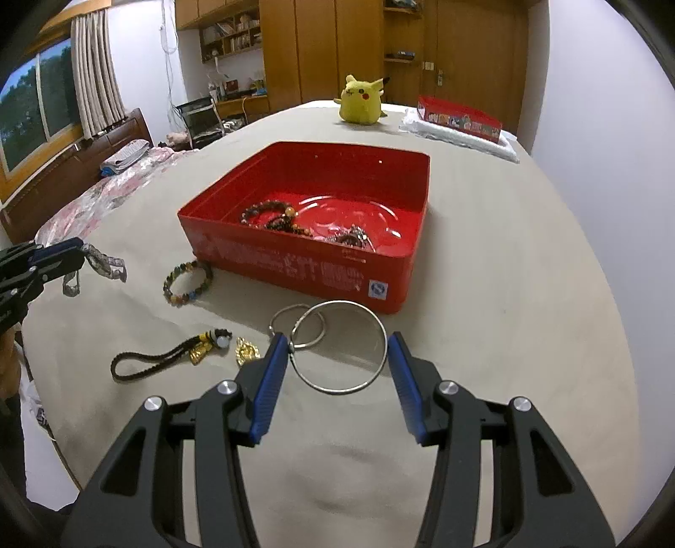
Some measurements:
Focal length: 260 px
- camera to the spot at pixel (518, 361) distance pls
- 18.0 cm from the camera.
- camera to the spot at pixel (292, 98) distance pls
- 195.6 cm from the camera.
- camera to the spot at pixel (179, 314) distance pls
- 22.6 cm from the camera.
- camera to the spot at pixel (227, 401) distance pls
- 6.9 cm from the camera.
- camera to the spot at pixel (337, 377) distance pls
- 18.5 cm from the camera.
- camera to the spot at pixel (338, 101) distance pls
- 65.6 cm from the camera.
